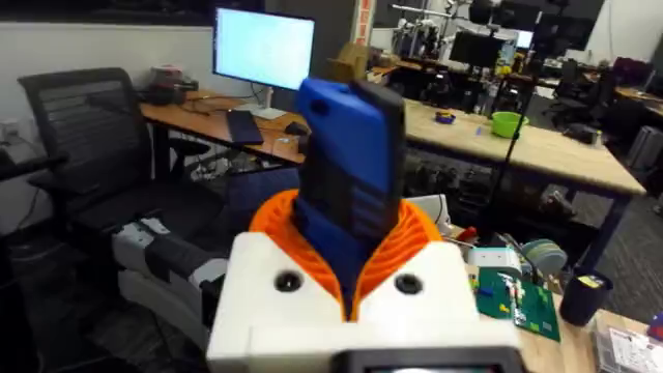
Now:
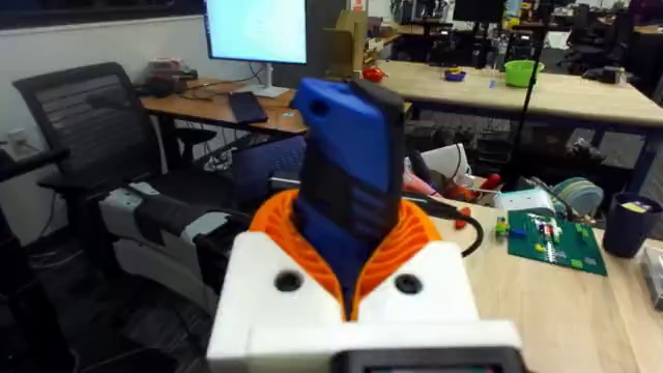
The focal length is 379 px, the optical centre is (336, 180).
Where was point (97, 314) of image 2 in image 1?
[67, 315]
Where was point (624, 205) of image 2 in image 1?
[579, 278]
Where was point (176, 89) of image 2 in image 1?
[176, 99]
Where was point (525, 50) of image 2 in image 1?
[513, 102]
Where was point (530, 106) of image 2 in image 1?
[512, 159]
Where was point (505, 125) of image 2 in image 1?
[486, 168]
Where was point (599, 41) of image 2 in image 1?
[583, 97]
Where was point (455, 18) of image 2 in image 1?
[451, 58]
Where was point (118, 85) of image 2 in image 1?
[120, 91]
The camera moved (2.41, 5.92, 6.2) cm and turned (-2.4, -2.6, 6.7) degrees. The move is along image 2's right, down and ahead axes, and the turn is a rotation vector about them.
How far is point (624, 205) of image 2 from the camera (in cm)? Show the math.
In image 1: (579, 278)
Lens distortion: small
Without the rotation = (579, 278) rotated by (2.4, 2.6, -6.7) degrees = (611, 234)
Disparity in y = 234 - 205 = 29 px
Pixels from centre = 234 - 180 = 54 px
Depth = (focal length * move down - pixels from centre * move ahead) / disparity = (379 * 5.92 - 54 * 6.2) / 29 = (2243.68 - 334.8) / 29 = 1908.88 / 29 = 65.8 cm
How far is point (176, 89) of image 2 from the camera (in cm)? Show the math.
In image 1: (176, 99)
Lens distortion: small
Without the rotation = (176, 99) rotated by (2.4, 2.6, -6.7) degrees = (185, 102)
Disparity in y = 102 - 89 = 13 px
Pixels from centre = 102 - 180 = -78 px
Depth = (focal length * move down - pixels from centre * move ahead) / disparity = (379 * 5.92 - (-78) * 6.2) / 13 = (2243.68 - (-483.6)) / 13 = 2727.28 / 13 = 209.8 cm
